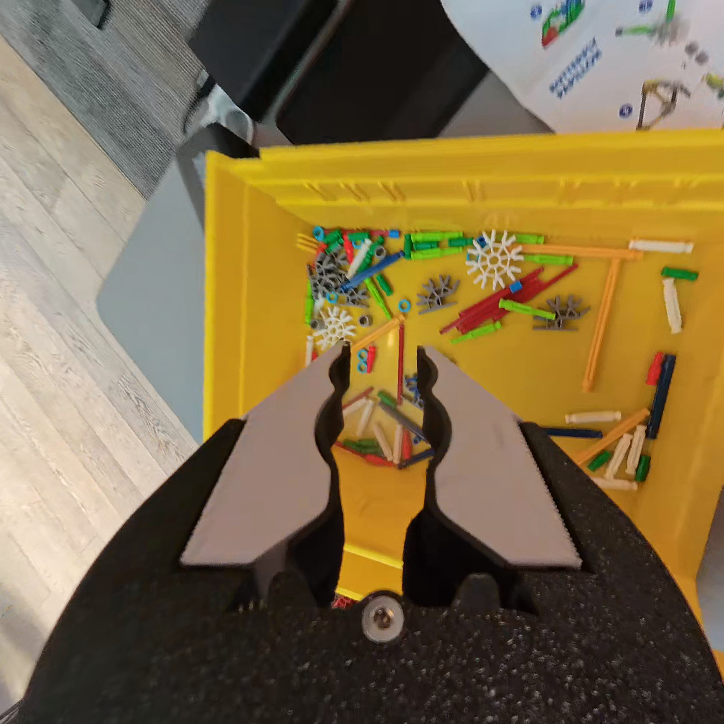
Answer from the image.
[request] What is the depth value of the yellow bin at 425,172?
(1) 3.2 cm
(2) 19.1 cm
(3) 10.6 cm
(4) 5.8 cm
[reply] 2
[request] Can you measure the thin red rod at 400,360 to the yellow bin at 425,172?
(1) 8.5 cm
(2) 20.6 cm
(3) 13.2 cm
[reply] 3
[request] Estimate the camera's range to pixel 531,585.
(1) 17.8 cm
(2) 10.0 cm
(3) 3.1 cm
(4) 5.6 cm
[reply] 4
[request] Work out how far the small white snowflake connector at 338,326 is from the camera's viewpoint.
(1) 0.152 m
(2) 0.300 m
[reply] 2
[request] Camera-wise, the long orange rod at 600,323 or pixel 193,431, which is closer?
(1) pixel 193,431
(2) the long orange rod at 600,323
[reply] 2
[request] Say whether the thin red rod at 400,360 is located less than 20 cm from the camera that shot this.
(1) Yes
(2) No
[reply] 2
